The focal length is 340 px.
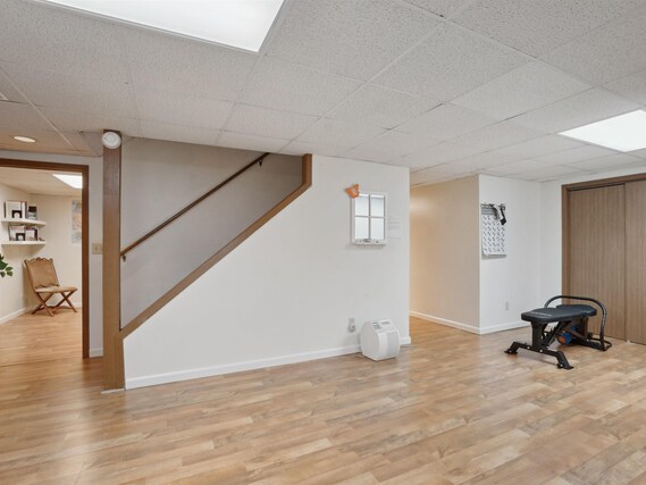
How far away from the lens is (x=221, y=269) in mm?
3512

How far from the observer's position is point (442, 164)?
433 centimetres

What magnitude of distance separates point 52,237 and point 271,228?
576 cm

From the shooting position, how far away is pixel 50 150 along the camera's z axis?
3.87 metres

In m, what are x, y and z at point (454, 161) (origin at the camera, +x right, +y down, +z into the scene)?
(1.65, -1.00, 4.21)

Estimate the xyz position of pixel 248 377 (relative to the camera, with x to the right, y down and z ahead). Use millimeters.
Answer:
(-725, 1316, 3375)

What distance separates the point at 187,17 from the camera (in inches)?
65.2

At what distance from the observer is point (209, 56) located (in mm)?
1930

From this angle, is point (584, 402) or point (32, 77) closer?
point (32, 77)

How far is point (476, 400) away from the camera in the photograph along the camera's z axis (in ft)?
9.12

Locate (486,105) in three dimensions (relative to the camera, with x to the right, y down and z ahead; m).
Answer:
(1.21, -1.02, 2.50)

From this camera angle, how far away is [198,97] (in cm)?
245

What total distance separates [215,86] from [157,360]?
2.48m

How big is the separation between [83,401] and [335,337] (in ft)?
7.90

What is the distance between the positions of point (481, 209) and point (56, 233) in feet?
25.8

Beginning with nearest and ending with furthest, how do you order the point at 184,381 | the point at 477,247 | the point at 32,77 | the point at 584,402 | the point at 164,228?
the point at 32,77
the point at 584,402
the point at 184,381
the point at 164,228
the point at 477,247

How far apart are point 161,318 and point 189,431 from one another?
1.22 m

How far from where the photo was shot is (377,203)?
14.0ft

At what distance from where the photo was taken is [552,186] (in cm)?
529

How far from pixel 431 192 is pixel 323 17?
4552mm

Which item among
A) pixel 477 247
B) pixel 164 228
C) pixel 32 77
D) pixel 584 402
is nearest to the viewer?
pixel 32 77

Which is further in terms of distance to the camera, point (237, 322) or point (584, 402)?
point (237, 322)

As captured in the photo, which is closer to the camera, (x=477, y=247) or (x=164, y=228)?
(x=164, y=228)
